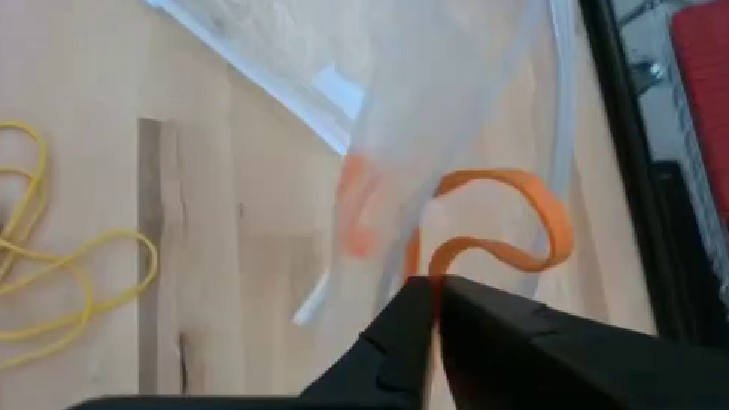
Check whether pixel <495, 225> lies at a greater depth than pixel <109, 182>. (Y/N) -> Y
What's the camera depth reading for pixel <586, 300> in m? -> 0.336 m
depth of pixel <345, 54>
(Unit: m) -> 0.298 m
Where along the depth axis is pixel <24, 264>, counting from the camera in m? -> 0.198 m
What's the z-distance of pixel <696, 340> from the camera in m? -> 0.351 m
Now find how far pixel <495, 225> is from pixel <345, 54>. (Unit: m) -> 0.146 m
